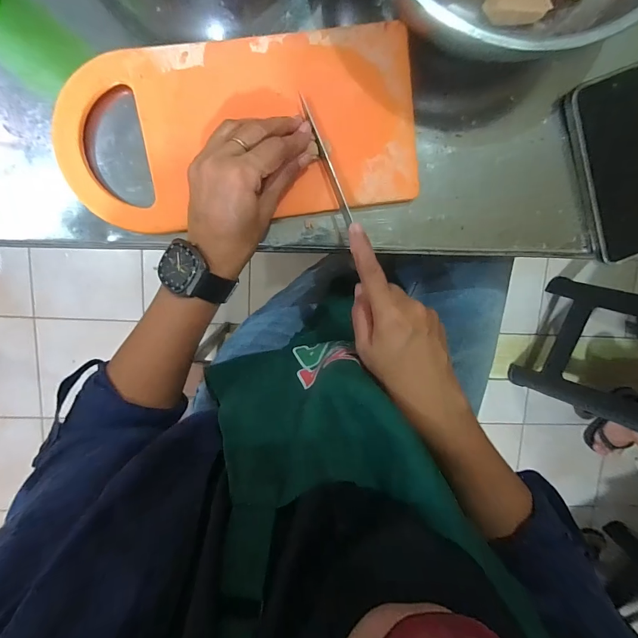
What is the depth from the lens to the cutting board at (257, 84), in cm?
30.4
